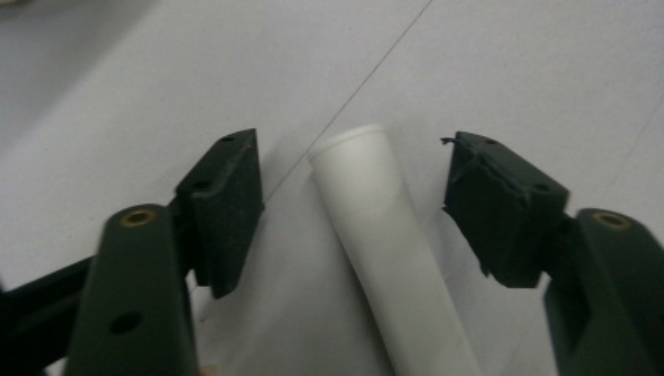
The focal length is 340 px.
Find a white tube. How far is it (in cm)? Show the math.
Position in the image: (384, 235)
Opposite edges: (357, 275), (430, 246)
Apparent span = √((430 - 357)² + (275 - 246)²) = 79 px
Actual span ≈ 2.1 cm
Depth = focal length · actual span / apparent span = 340 · 2.1 / 79 = 9.0 cm
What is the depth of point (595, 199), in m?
0.12
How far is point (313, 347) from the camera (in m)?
0.10
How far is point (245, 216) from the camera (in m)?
0.09
